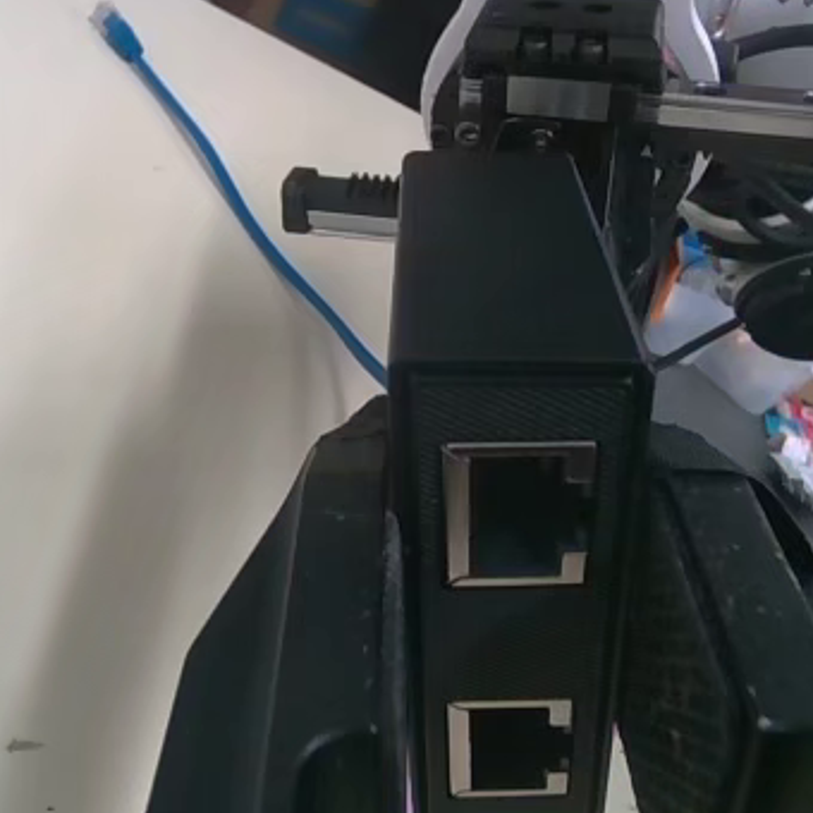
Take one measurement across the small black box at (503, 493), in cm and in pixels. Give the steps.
Actual size ≈ 2.0 cm
Edge pixels: (395, 493), (639, 493)
Size in the image = 639 − 395 = 244 px
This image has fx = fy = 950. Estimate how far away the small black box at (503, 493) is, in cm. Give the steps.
Distance = focal length × actual size / size in the image = 950 × 2.0 / 244 = 7.8 cm
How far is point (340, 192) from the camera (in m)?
0.22
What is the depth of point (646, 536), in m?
0.08
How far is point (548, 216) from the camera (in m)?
0.10
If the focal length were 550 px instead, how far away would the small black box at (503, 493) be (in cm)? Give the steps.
Distance = focal length × actual size / size in the image = 550 × 2.0 / 244 = 4.5 cm
